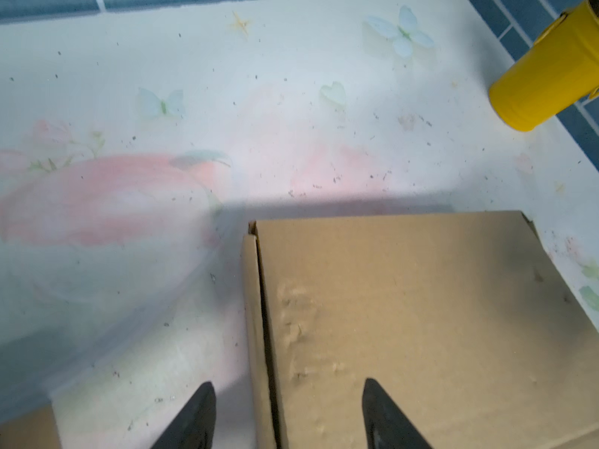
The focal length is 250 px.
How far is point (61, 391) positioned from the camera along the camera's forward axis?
152mm

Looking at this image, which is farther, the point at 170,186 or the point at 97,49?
the point at 97,49

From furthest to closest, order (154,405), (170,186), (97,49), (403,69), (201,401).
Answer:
(403,69), (97,49), (170,186), (154,405), (201,401)

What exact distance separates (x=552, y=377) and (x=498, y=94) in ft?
1.273

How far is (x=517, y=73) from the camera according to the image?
0.398 metres

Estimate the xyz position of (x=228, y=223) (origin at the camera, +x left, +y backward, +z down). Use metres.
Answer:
(0.066, -0.228, 0.001)

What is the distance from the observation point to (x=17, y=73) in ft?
0.728

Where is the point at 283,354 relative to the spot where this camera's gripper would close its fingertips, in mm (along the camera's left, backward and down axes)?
(4, -52, 13)

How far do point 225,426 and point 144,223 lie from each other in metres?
0.163

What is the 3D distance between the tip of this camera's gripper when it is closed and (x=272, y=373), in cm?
5.7

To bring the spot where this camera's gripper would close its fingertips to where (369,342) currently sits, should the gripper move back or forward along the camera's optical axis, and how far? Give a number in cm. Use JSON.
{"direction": "forward", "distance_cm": 6.9}

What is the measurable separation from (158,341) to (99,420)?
55 millimetres

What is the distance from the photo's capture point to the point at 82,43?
25.2cm

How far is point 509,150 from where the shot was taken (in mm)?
395

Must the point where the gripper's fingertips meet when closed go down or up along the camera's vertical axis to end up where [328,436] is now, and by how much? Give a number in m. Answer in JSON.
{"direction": "down", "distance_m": 0.047}

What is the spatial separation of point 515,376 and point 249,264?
0.648 feet

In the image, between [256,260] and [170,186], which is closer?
[256,260]

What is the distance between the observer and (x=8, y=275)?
167 millimetres

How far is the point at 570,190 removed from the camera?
1.332ft

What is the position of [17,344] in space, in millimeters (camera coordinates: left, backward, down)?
(192, -154, 75)

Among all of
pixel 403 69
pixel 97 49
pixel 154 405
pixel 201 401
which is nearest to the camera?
pixel 201 401

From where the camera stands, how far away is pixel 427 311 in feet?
0.594

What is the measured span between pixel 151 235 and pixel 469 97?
0.472m

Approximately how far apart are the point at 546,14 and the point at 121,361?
78.6 centimetres

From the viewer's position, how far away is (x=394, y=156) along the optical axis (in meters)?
0.320

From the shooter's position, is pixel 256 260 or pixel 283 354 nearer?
pixel 283 354

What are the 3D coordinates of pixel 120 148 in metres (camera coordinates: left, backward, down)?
(0.162, -0.225, -0.064)
